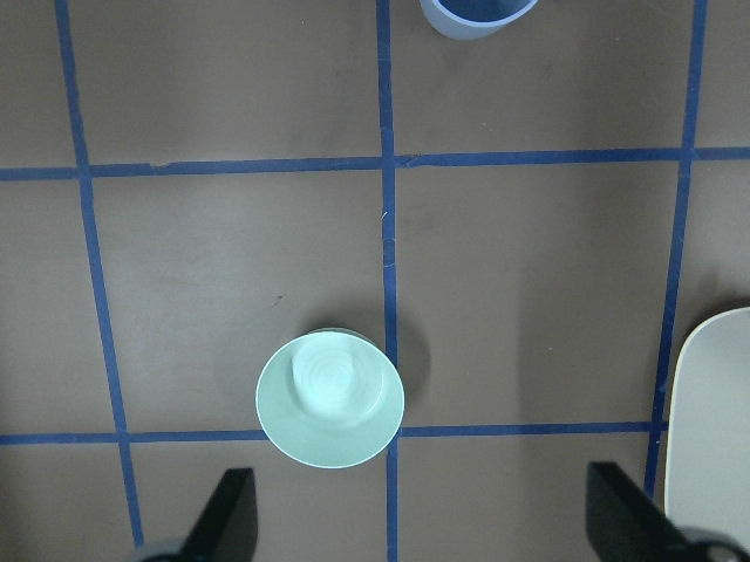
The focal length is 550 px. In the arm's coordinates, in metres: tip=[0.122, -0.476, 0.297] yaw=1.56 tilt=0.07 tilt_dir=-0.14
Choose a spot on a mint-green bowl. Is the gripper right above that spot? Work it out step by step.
Mint-green bowl: at (331, 399)
Spot straight below the gripper: (395, 284)
Error right in the picture ≈ -0.059 m
Error up in the picture ≈ -0.104 m
Picture right, in the arm's axes = (cos(yaw), sin(yaw)) = (cos(1.56), sin(1.56)) = (0.011, 1.000)
Picture up, in the arm's axes = (-sin(yaw), cos(yaw)) = (-1.000, 0.011)
Move = error right · picture right + error up · picture up = -0.059 · (0.011, 1.000) + (-0.104) · (-1.000, 0.011) = (0.103, -0.060) m
Goal = tip + move = (0.122, -0.476) + (0.103, -0.060) = (0.225, -0.536) m
Length of the move = √(0.103² + (-0.060)²) = 0.119 m
Lined up (within 0.02 m)? 0.119 ≥ 0.02, so no
